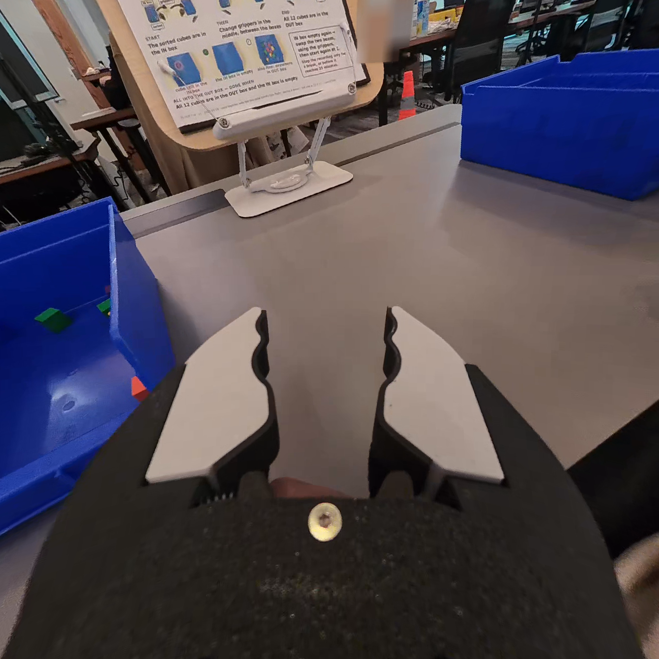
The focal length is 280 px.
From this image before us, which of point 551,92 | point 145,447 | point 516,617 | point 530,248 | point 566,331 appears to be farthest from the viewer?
point 551,92

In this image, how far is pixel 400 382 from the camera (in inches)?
3.30

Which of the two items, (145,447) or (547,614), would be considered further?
(145,447)

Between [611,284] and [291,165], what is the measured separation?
0.606m

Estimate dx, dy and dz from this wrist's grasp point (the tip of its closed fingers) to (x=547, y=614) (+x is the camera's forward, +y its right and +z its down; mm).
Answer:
(-104, 32, 50)

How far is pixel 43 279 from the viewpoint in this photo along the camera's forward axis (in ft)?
1.065

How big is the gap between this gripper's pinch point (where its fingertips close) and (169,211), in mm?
570

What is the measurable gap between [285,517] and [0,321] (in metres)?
0.470

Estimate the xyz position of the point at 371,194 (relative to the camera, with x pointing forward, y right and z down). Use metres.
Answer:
(0.453, 0.068, -0.221)

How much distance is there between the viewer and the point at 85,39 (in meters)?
3.471

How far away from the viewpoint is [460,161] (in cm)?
49.0

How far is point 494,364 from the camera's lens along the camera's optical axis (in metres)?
0.209

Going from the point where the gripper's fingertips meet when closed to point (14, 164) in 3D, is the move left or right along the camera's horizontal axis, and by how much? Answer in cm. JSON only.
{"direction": "left", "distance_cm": 200.4}

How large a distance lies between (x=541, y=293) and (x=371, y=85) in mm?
402

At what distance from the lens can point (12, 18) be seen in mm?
2980

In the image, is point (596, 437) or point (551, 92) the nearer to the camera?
point (596, 437)

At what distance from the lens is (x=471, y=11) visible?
2.021 metres

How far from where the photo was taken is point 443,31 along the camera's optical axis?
2.135 metres

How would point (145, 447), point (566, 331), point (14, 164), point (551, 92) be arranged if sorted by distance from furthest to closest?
1. point (14, 164)
2. point (551, 92)
3. point (566, 331)
4. point (145, 447)

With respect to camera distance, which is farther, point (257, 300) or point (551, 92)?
point (551, 92)

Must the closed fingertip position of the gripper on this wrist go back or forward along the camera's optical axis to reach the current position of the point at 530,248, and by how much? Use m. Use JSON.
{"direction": "forward", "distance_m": 0.150}

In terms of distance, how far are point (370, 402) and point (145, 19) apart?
0.501 meters

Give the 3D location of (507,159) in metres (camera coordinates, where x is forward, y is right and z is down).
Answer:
(0.421, 0.271, -0.259)

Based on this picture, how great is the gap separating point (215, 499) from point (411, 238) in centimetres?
34.5

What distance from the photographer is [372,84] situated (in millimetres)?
422

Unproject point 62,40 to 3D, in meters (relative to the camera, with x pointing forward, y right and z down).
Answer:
(3.067, -2.957, -3.204)

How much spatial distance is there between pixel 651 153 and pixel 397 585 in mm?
461
